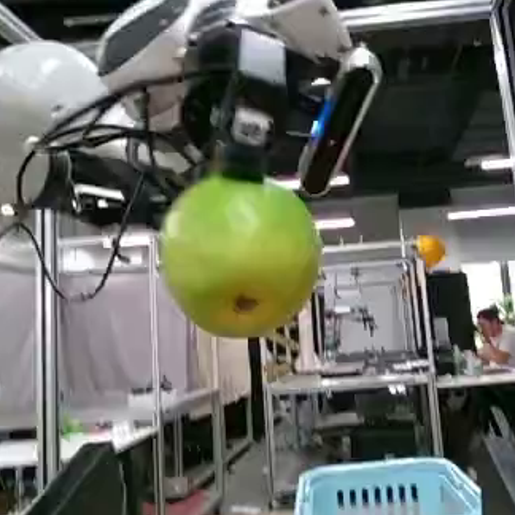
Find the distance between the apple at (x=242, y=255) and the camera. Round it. approximately 13 inches
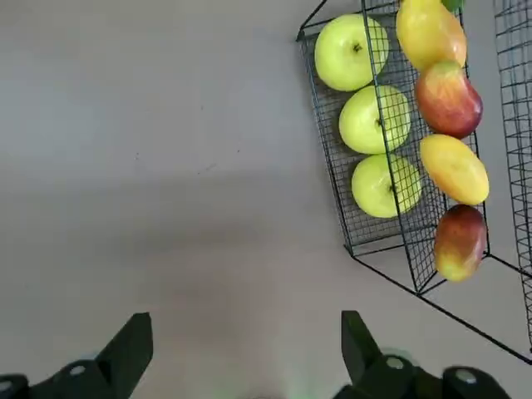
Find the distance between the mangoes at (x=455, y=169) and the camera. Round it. approximately 15 inches
